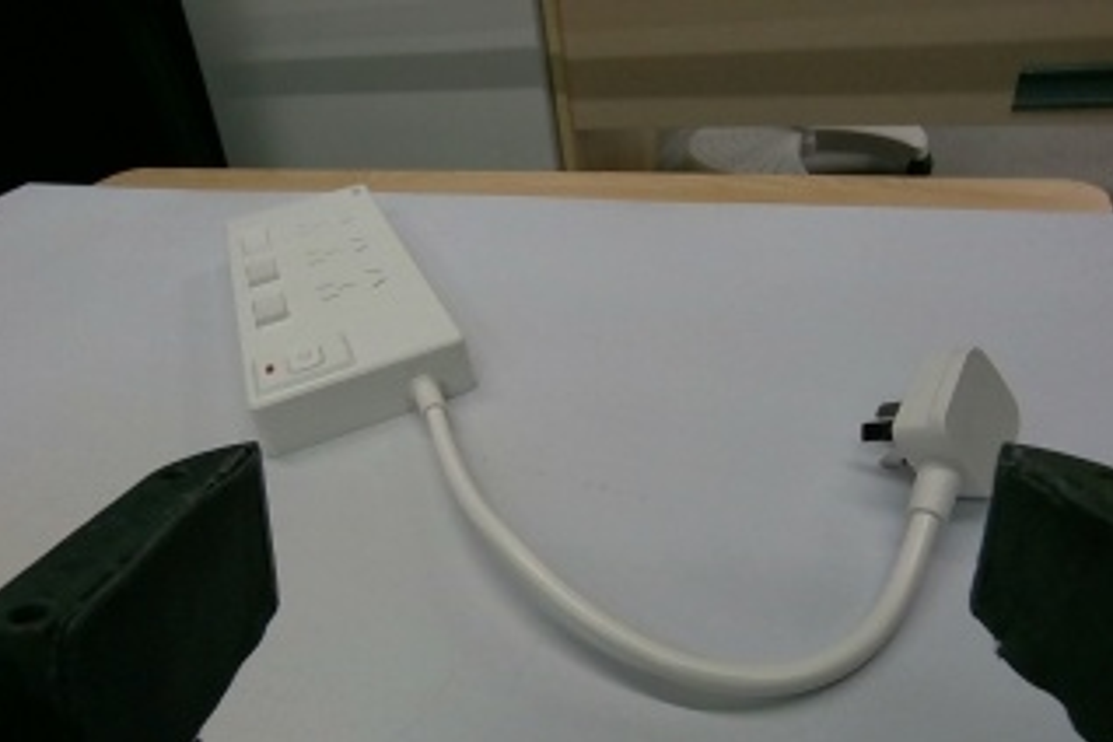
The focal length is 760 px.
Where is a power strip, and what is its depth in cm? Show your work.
Position in the image: (348, 330)
Opposite edges: (243, 342), (425, 281)
Size in the image = √((425 - 243)² + (342 - 281)²) = 192 px
Actual size ≈ 8.2 cm
Distance from the camera = focal length · actual size / size in the image = 760 · 8.2 / 192 = 32.5 cm
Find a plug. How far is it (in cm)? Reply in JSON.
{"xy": [953, 421], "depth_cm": 21.2}
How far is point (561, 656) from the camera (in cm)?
20.4
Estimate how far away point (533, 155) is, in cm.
160.5
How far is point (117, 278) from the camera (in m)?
0.465
